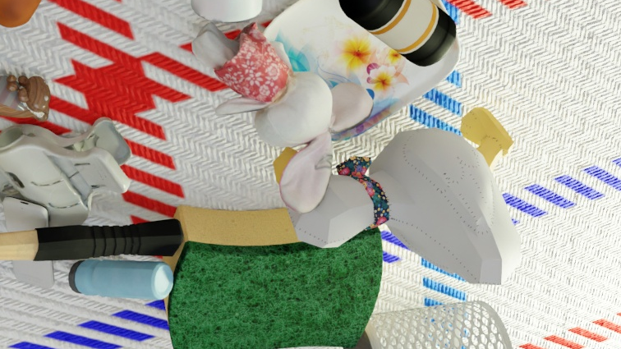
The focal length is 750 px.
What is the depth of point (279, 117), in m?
0.68
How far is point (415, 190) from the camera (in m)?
0.72
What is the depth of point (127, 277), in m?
0.80
